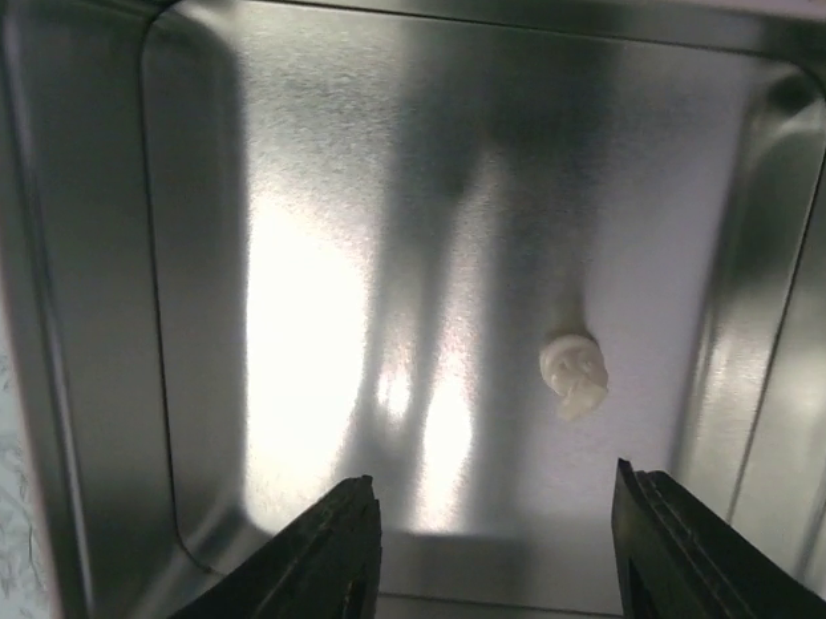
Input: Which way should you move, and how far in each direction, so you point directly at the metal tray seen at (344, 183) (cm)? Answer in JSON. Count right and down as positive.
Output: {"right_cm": -4.6, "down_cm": -3.5}
